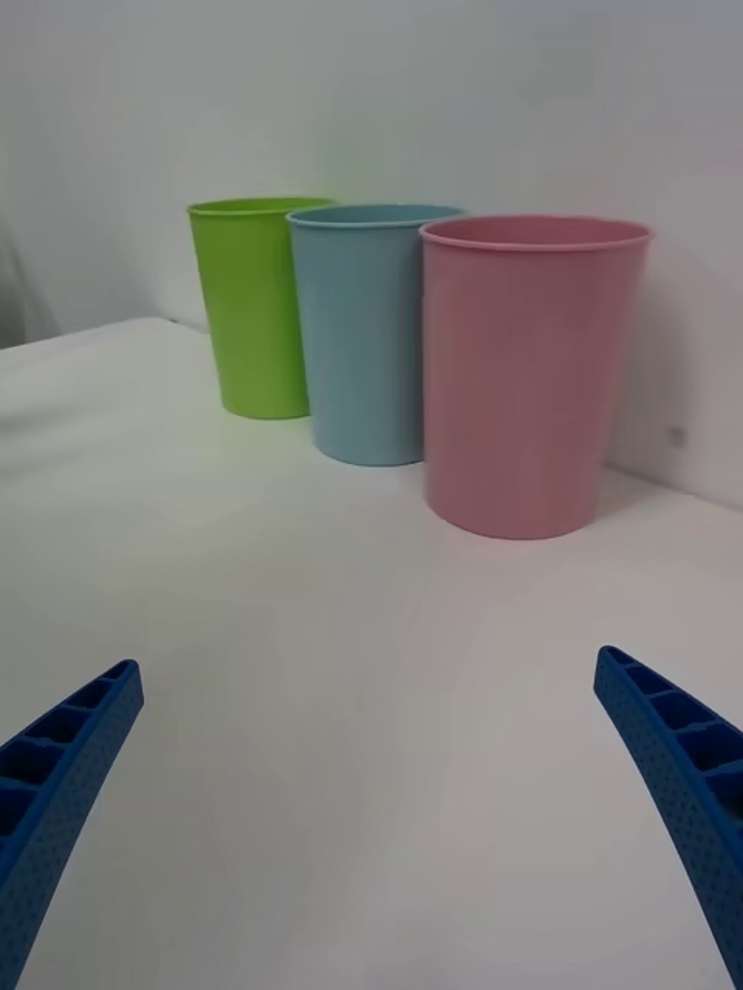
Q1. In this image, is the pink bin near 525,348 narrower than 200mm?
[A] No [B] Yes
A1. B

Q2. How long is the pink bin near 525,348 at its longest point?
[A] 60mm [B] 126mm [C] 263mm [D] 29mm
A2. C

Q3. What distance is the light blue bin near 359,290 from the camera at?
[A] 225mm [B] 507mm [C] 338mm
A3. B

